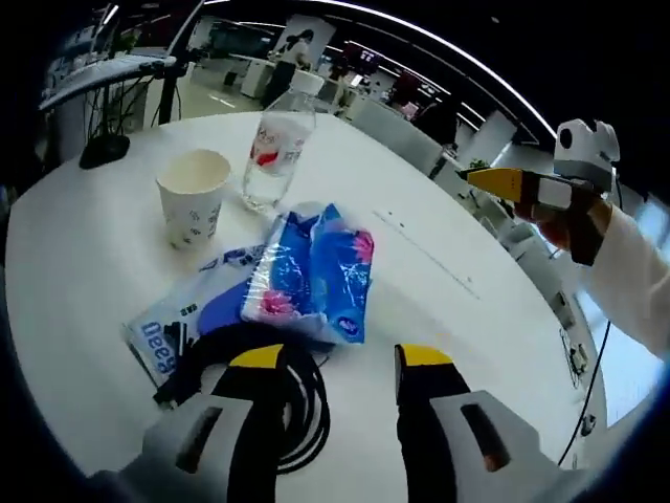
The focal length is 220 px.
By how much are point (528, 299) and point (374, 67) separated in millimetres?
3643

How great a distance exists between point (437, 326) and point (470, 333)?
0.09 metres

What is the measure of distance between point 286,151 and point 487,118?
606.2 cm

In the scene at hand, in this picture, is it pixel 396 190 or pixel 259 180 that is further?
pixel 396 190

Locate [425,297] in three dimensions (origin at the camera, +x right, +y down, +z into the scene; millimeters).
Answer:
(126, 72, 310)

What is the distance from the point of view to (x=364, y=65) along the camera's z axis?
8.369ft

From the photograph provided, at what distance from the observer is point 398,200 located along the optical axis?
1.662 feet

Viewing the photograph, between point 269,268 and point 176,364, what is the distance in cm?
11.8

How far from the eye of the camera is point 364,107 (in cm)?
91.6

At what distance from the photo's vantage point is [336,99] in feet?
6.82

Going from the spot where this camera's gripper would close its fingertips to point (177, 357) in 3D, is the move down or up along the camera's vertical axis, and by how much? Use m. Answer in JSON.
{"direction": "down", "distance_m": 0.019}

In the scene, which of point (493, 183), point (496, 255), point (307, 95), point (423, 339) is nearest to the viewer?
point (493, 183)

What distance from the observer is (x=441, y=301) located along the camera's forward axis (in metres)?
0.32

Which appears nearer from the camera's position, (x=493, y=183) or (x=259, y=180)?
(x=493, y=183)

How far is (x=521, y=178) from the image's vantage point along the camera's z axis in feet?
0.40

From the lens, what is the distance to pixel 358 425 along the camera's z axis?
0.482ft

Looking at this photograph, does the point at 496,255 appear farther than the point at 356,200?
Yes

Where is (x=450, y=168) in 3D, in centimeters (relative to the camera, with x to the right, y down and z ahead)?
(150.2, -110.8, 263.2)

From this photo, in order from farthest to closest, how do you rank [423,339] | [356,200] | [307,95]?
[356,200] > [423,339] > [307,95]

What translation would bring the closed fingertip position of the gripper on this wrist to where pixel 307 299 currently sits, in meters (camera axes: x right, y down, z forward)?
(-0.023, -0.013, 0.038)

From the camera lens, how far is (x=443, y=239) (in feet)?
1.61

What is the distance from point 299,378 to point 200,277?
4.77 inches

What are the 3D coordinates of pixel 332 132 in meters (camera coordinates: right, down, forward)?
(-0.030, -0.387, 0.665)

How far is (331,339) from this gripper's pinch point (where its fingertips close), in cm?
3.8

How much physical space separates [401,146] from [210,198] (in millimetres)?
1006

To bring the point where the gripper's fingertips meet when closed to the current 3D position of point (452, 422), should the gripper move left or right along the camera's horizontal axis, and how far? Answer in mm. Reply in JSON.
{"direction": "right", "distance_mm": 36}

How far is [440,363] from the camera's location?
0.275 ft
